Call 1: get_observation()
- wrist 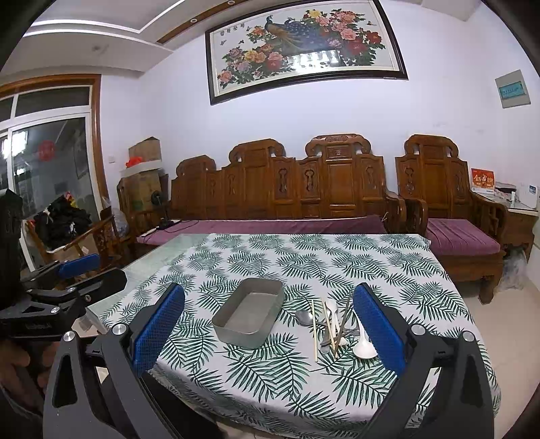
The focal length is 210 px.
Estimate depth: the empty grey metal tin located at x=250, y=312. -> 0.5 meters
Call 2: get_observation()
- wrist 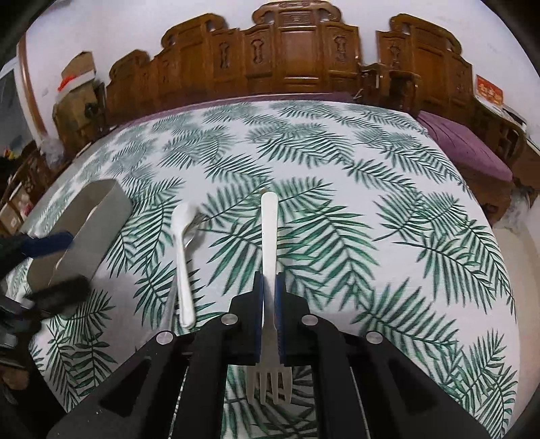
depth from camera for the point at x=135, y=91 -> 1.2 meters
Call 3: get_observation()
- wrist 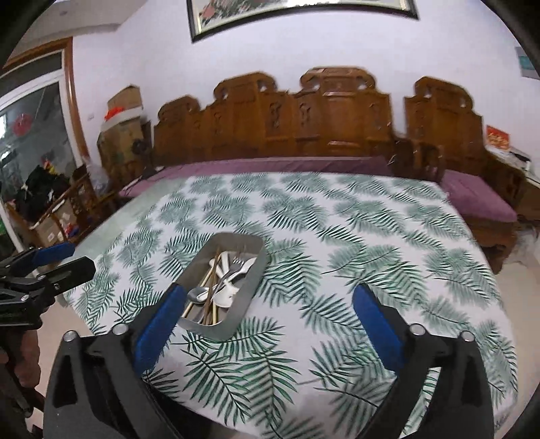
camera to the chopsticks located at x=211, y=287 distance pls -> 0.4 meters
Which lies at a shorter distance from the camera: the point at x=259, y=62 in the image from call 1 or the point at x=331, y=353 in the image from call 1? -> the point at x=331, y=353 in the image from call 1
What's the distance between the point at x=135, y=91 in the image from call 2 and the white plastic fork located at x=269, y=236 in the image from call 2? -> 1.9 meters
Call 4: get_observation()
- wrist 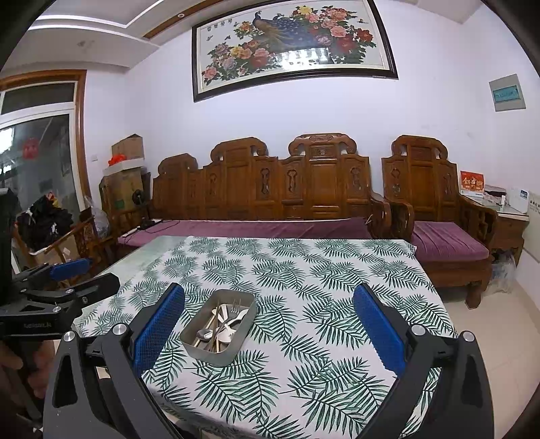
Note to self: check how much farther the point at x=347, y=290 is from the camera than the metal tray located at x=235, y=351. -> 0.2 meters
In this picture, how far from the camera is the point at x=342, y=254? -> 0.8 meters
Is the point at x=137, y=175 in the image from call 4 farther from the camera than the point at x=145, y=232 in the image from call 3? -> yes
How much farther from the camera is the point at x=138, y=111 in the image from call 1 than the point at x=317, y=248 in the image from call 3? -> 1.6 meters
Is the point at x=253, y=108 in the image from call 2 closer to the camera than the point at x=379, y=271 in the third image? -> no
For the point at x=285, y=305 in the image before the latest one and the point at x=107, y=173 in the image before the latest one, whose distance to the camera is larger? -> the point at x=107, y=173 in the image before the latest one
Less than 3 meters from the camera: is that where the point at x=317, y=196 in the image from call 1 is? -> yes
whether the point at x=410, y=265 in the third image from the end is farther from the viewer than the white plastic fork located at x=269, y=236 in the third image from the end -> yes
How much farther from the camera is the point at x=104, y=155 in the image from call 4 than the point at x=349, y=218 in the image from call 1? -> 0.3 meters
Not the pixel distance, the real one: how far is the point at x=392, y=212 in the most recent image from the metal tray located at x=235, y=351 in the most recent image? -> 1.0 meters
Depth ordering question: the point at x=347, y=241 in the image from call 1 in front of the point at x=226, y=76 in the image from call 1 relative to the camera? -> yes
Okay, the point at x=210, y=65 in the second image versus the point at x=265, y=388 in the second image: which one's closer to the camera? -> the point at x=265, y=388 in the second image
